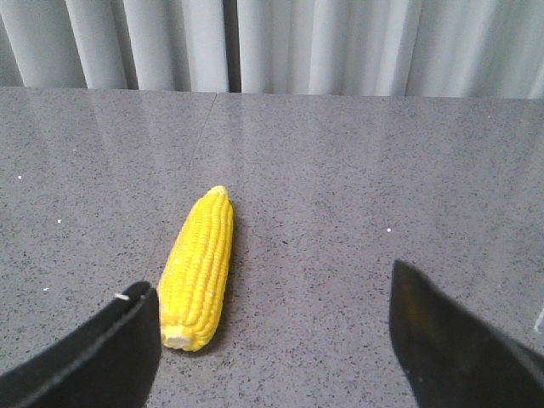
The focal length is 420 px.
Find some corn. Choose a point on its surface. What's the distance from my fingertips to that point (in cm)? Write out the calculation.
Where the fingertips would meet: at (279, 308), depth ≈ 11.7 cm
Corn: at (193, 280), depth ≈ 30.7 cm
Ahead = object depth - fingertip depth = 30.7 - 11.7 = 19.0 cm
Right of the fingertips ≈ -5.9 cm
Down from the fingertips ≈ 3.1 cm
Distance = sqrt(ahead^2 + right^2 + down^2) = sqrt(19.0^2 + (-5.9)^2 + 3.1^2) = 20.1 cm
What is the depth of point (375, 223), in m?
0.43
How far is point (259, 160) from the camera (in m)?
0.53
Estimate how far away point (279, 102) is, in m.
0.67
